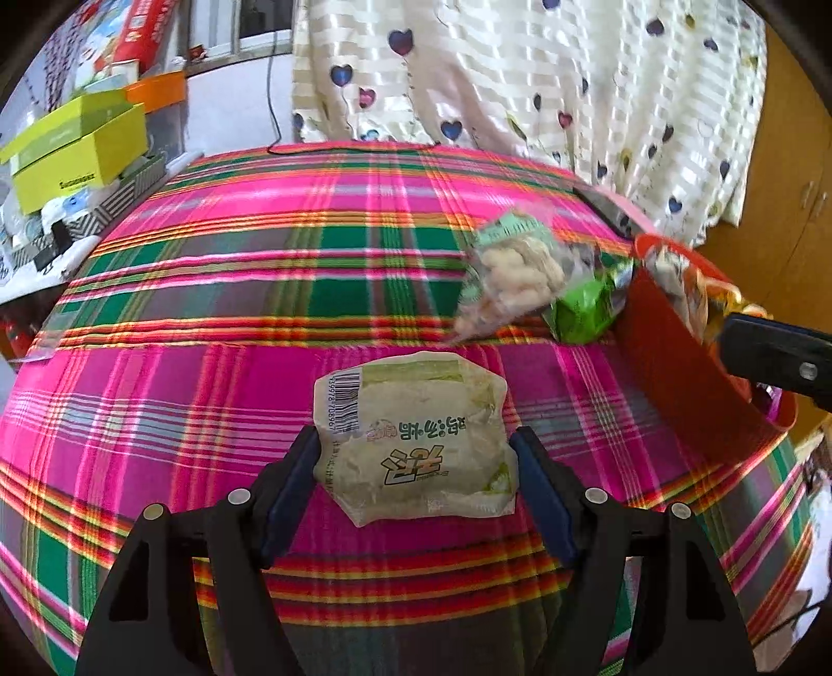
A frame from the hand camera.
required jaw opening for the pale green snack packet seen at 411,430: 0.066m
which farther the plaid cloth vs the pale green snack packet seen at 411,430: the plaid cloth
